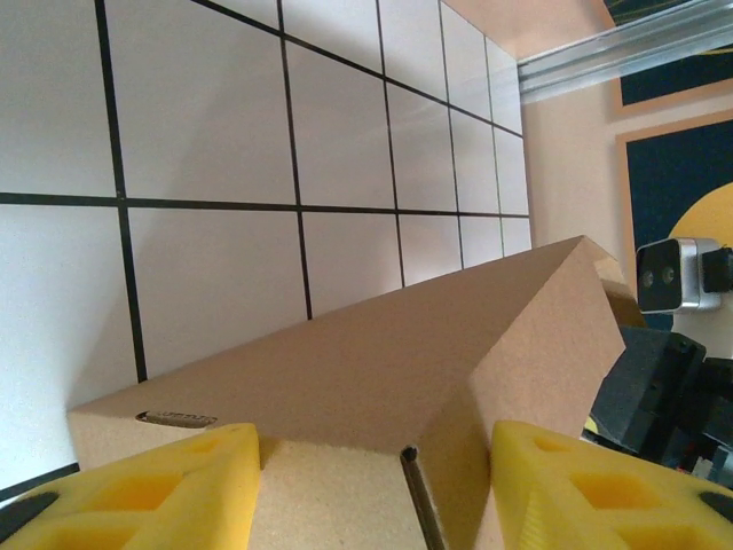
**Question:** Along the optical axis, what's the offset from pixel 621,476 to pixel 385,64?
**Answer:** 26.8 cm

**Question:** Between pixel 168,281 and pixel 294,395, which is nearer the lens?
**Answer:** pixel 294,395

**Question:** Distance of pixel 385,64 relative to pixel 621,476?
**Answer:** 33.0 cm

